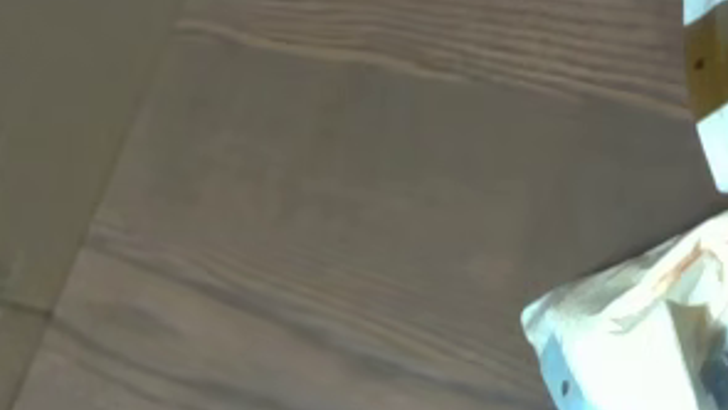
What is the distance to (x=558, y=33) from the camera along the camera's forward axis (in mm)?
512

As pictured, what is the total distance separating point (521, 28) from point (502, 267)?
0.537ft

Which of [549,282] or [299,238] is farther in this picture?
[299,238]

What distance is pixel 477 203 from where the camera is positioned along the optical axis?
0.504 meters

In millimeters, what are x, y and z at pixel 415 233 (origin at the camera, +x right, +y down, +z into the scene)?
(35, 19, 521)

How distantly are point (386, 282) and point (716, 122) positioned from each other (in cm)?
22.6

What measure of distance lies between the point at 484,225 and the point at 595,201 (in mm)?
71

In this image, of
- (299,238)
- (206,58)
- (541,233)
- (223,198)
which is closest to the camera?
(541,233)

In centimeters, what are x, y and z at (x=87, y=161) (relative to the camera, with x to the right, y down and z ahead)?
(-21.7, -3.4, 66.5)

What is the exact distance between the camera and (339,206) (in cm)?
55.8

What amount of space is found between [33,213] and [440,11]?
345 mm

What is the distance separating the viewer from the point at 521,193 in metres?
0.490

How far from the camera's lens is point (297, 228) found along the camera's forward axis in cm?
57.1

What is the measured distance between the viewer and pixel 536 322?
1.442 feet

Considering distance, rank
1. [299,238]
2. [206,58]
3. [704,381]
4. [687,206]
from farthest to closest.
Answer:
[206,58] → [299,238] → [687,206] → [704,381]

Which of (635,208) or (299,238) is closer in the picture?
(635,208)

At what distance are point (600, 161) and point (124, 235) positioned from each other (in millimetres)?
382

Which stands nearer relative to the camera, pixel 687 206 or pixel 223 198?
pixel 687 206

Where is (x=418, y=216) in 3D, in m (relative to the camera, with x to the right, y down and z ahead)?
(0.037, 0.007, 0.524)

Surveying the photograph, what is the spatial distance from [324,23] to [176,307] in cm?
23.9

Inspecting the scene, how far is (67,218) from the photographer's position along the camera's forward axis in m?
0.662

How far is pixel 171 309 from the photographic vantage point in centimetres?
60.8

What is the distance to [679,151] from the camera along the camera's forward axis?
17.57 inches
